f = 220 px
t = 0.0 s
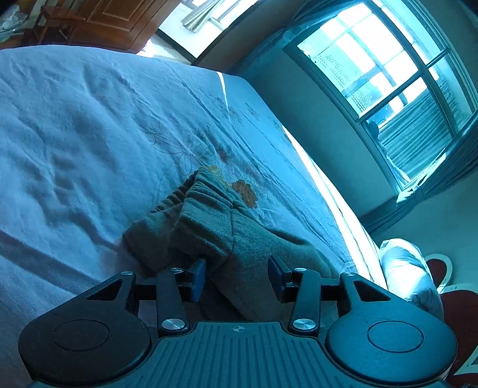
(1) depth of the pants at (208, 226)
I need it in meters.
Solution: 0.156 m
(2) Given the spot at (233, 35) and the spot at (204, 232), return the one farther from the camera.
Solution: the spot at (233, 35)
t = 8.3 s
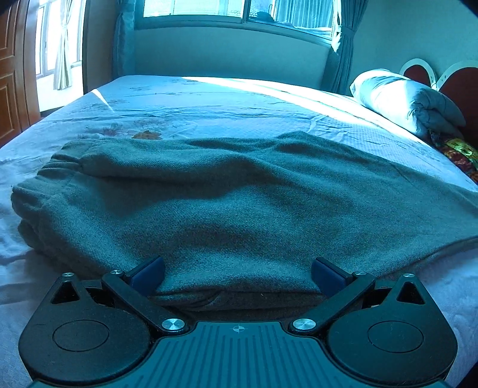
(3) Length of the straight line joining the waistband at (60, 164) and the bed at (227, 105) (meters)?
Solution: 0.441 m
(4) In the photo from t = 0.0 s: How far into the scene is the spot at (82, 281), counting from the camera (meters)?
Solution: 0.118 m
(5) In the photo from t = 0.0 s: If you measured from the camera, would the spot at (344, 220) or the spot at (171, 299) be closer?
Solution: the spot at (171, 299)
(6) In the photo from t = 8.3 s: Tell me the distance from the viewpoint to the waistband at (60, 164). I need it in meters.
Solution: 0.161 m
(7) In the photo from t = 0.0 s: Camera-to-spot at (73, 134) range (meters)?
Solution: 0.170 m
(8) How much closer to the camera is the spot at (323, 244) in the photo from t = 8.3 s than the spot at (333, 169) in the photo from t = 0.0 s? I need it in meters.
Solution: 1.524 m
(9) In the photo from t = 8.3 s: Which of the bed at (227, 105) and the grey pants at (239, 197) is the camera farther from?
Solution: the bed
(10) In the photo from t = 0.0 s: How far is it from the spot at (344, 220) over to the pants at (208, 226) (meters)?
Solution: 0.865 m
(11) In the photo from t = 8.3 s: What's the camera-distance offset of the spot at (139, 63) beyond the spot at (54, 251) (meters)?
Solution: 1.153 m
